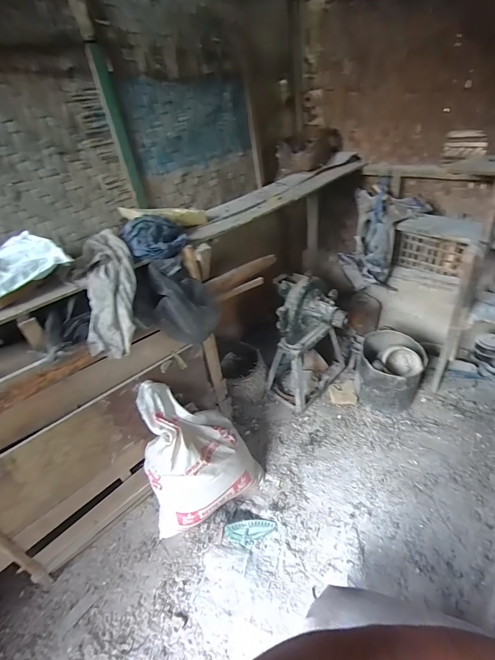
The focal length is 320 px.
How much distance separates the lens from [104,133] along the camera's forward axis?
116.8 centimetres

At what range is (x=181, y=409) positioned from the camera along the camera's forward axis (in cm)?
130.7

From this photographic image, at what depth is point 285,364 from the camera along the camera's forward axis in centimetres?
205.7

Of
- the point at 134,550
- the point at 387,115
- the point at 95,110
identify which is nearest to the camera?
the point at 95,110

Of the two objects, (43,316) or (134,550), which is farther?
(134,550)

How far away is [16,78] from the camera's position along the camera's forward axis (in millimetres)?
931

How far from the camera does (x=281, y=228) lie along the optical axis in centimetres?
209.6

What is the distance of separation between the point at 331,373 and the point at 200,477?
3.533ft

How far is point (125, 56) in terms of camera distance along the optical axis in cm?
112.2

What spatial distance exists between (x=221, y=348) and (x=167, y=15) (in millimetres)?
1565

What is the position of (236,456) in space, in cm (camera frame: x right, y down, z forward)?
(-5.0, 55.6, 139.1)

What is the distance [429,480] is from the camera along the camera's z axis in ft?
4.706

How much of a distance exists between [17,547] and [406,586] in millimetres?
1375

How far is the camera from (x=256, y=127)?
5.410 feet

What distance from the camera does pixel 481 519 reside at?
1.284 m

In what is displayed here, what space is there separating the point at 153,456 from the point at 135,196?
109.1 centimetres

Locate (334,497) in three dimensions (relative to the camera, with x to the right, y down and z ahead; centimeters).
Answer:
(39.4, 75.6, 142.4)

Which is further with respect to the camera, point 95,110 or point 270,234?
point 270,234

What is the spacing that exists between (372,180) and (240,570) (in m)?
2.050

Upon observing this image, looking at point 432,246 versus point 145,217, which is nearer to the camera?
point 145,217

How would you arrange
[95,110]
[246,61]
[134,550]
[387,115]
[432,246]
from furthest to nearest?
[432,246] > [387,115] > [246,61] > [134,550] > [95,110]

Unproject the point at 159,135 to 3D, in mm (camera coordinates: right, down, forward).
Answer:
(-371, -821, 1333)

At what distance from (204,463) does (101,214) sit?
42.75 inches
